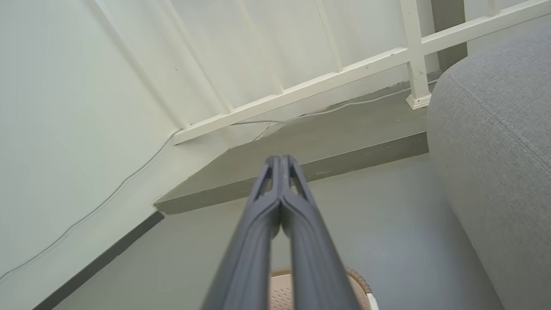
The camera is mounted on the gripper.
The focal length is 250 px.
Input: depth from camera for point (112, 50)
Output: ~77.0 centimetres
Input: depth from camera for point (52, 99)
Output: ~71.9 centimetres
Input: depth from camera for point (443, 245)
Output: ~48.9 centimetres
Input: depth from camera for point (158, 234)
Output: ~93.3 centimetres
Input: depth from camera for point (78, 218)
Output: ~84.1 centimetres
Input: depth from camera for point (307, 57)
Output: ~88.6 centimetres
